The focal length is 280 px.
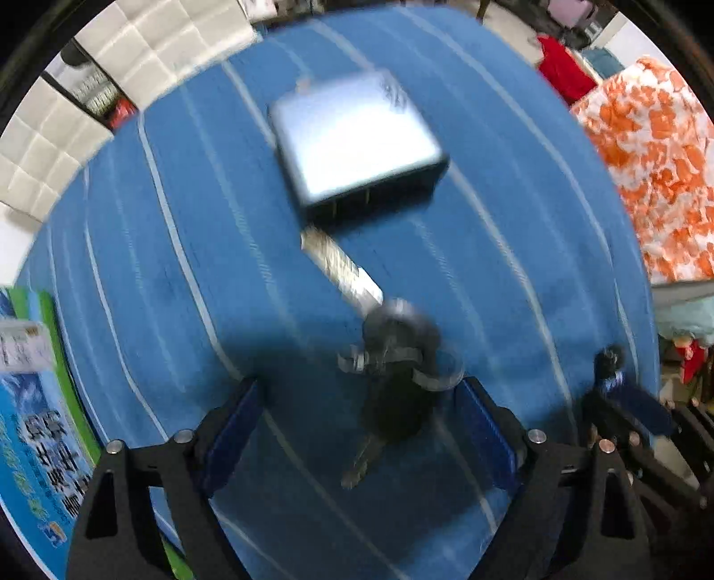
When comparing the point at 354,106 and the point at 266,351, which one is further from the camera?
the point at 266,351

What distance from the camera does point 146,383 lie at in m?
0.109

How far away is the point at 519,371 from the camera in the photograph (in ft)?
0.361

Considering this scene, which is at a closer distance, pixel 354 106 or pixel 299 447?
pixel 354 106

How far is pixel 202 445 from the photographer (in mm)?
60

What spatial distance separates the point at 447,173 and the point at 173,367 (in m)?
0.160

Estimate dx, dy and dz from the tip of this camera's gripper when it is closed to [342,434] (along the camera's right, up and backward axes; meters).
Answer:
(-0.007, -0.022, 0.021)

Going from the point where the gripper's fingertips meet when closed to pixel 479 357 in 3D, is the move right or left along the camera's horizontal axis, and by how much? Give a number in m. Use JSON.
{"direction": "right", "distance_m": 0.053}

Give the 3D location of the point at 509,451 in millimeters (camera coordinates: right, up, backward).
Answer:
(44, -43, -63)

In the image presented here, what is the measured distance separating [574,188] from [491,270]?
8.3cm

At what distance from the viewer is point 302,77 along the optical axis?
0.364 feet

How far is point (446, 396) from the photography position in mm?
110

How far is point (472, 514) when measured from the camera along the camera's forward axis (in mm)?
109

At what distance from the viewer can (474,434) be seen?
8.8cm

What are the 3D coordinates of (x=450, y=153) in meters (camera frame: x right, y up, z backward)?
(0.044, 0.071, -0.111)

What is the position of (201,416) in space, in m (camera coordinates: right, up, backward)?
(-0.077, -0.055, -0.109)

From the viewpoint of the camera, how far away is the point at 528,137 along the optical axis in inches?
4.39

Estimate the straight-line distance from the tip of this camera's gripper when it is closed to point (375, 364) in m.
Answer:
0.031

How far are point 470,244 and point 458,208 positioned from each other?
17mm

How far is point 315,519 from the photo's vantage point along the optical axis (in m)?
0.108

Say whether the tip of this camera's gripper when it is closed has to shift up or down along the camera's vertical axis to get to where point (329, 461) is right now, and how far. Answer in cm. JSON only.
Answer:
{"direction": "down", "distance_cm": 3.7}

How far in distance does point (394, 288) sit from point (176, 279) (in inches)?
4.00

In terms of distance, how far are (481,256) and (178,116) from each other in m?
0.189

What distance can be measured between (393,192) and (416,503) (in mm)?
146
